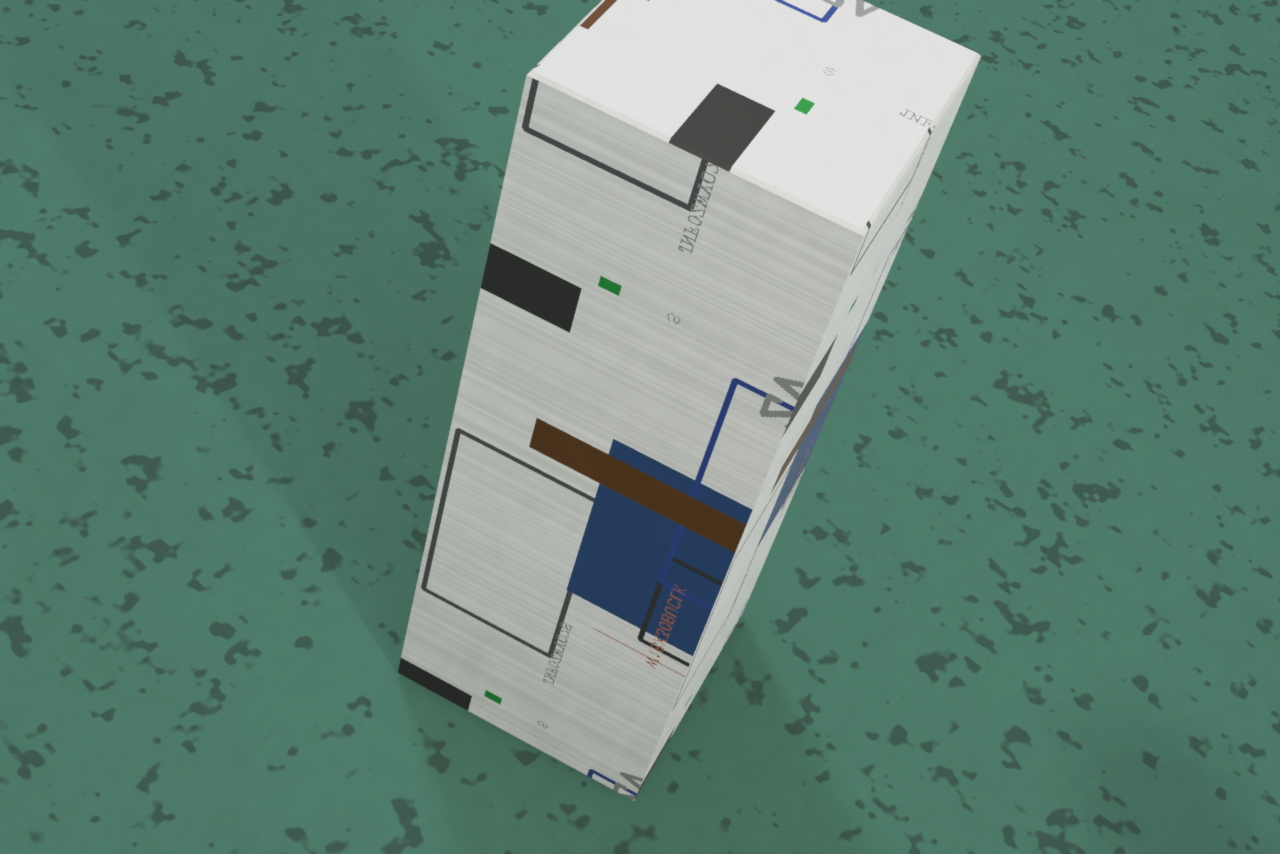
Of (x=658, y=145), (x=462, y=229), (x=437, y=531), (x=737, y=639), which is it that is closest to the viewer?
(x=658, y=145)

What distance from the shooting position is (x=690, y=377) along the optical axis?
360 mm

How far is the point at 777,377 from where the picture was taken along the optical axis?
13.78 inches

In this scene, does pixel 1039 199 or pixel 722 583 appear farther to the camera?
pixel 1039 199

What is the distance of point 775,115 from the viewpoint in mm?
339

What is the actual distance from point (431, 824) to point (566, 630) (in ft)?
0.195

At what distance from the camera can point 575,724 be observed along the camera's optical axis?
44.5 cm

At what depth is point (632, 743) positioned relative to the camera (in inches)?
17.31

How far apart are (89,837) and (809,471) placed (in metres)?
0.232

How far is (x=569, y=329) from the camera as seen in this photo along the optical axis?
0.366m

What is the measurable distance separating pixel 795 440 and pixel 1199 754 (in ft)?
0.613

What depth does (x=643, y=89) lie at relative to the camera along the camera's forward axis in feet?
1.101

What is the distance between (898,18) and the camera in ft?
1.220

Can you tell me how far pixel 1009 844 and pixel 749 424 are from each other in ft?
0.559

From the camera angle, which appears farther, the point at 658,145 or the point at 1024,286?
the point at 1024,286

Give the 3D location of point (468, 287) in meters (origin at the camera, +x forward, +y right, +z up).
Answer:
(0.568, -0.053, 0.043)

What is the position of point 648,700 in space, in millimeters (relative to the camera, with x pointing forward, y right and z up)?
(427, 2, -64)

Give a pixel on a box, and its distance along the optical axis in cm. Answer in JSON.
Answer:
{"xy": [662, 351], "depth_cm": 35.9}
